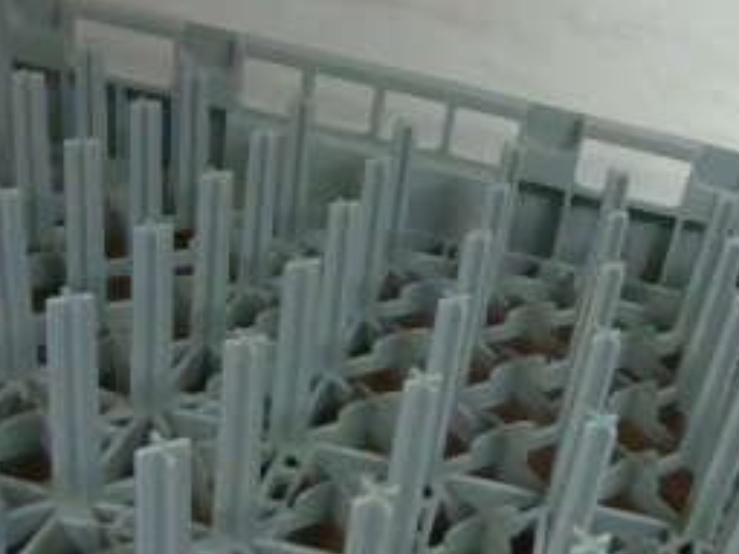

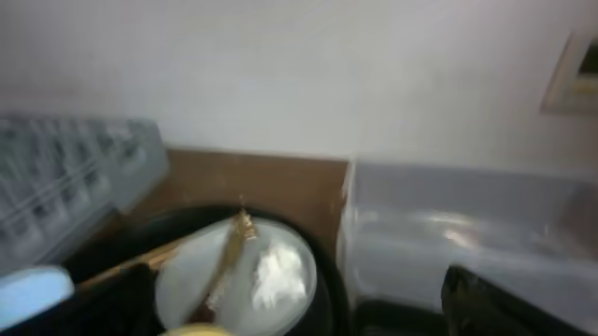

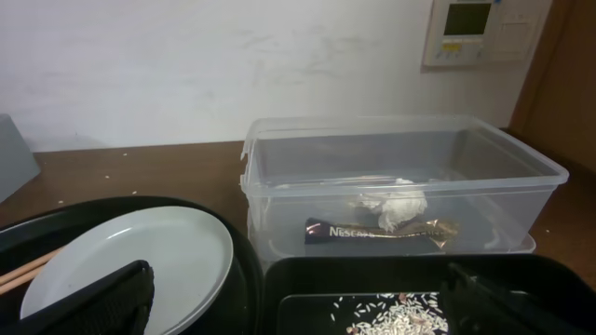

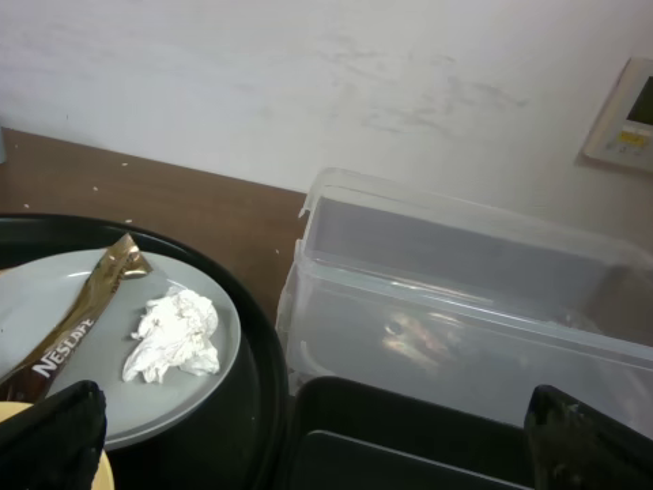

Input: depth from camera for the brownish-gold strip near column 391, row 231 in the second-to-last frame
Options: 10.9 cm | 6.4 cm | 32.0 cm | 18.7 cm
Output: 32.0 cm
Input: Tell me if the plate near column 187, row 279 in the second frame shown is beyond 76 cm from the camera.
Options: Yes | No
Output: No
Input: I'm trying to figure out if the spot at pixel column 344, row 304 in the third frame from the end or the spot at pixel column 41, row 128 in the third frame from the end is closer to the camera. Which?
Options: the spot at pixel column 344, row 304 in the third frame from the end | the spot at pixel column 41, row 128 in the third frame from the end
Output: the spot at pixel column 344, row 304 in the third frame from the end
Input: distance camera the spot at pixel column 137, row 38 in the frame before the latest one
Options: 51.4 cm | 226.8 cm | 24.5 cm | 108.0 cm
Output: 51.4 cm
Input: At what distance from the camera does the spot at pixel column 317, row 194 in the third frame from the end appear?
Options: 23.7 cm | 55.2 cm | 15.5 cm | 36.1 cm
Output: 55.2 cm
